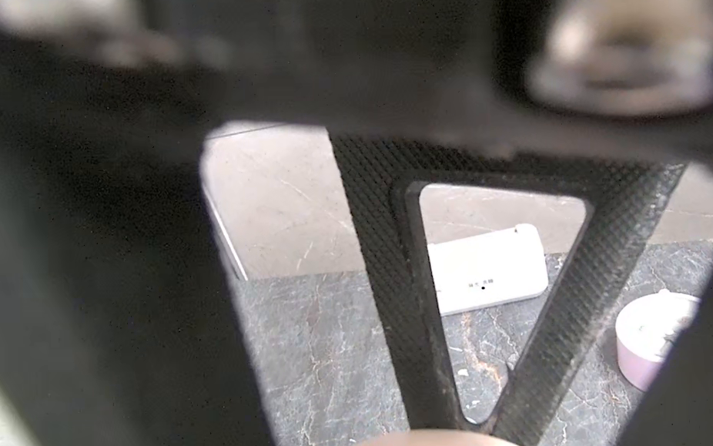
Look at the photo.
[request] What distance is there between point (527,246) and point (236,249)? [centimeters]
[reply] The direct distance between point (527,246) and point (236,249) works out to 46.9 centimeters.
[request] Is the distance from the camera to point (596,299) greater than the distance to point (236,249)?
[reply] no
[request] Distance of point (638,239) relative to point (513,270)? [centimeters]
[reply] Point (513,270) and point (638,239) sit about 46.9 centimeters from each other.
[request] Given 18 centimeters, is point (638,239) nearer the camera than that?
[reply] yes
[request] Is distance camera to point (513,270) smaller than 20 centimeters?
[reply] no
